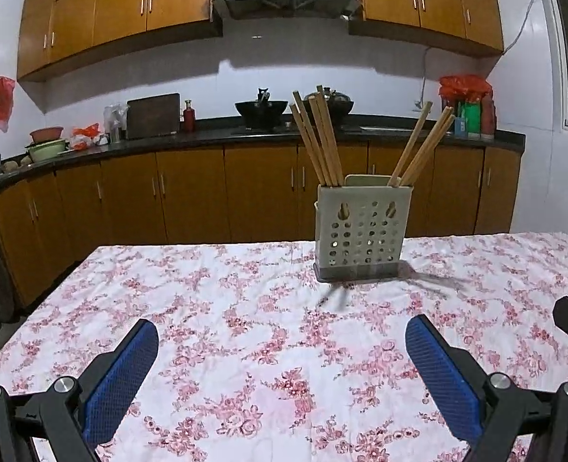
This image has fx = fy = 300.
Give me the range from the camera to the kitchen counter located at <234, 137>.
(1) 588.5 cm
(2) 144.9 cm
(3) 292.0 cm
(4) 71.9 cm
2
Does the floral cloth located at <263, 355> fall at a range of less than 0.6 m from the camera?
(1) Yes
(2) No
1
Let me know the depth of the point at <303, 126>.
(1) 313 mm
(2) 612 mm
1
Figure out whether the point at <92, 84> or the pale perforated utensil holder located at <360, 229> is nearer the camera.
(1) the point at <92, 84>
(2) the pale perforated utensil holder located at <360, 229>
2
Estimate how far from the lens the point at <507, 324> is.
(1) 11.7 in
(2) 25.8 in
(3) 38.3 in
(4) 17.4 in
1
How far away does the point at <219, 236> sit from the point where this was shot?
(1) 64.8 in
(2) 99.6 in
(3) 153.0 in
1
